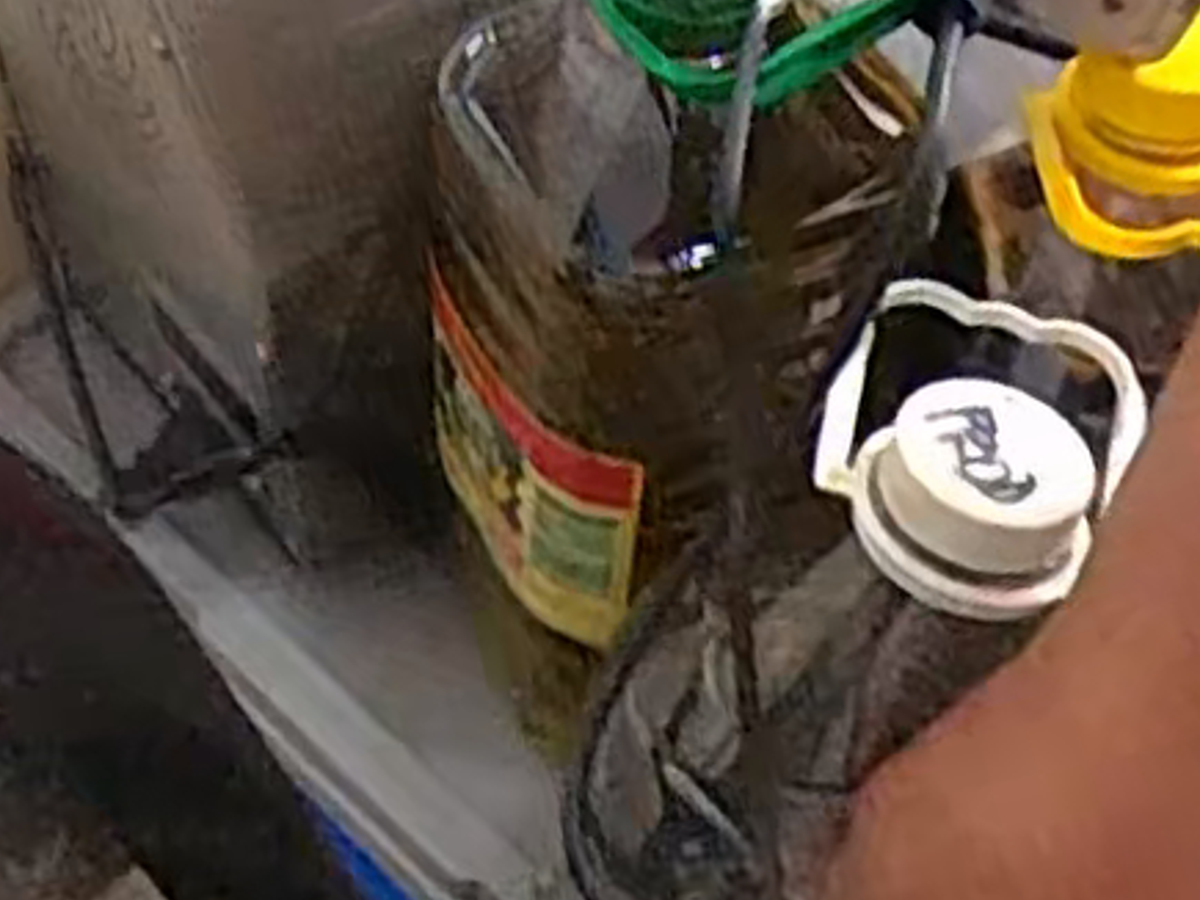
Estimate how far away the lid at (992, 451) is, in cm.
45.5
